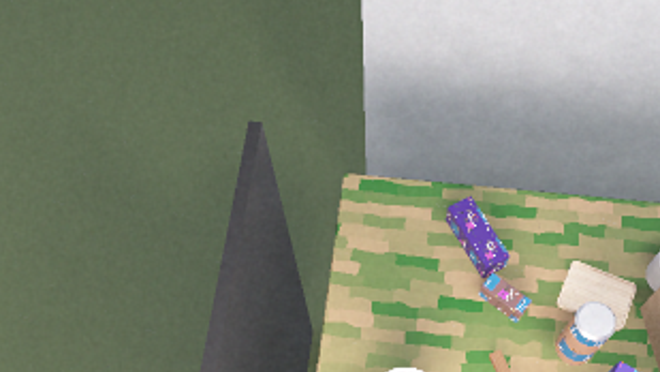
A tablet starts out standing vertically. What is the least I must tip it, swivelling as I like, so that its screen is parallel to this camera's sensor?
63°.
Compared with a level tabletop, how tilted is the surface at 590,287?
0°.
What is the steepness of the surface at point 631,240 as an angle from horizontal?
0°.
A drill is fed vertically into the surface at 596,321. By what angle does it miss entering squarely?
0°.
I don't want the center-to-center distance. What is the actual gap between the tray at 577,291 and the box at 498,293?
0.043 m.
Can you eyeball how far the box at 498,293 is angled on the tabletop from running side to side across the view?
40°.
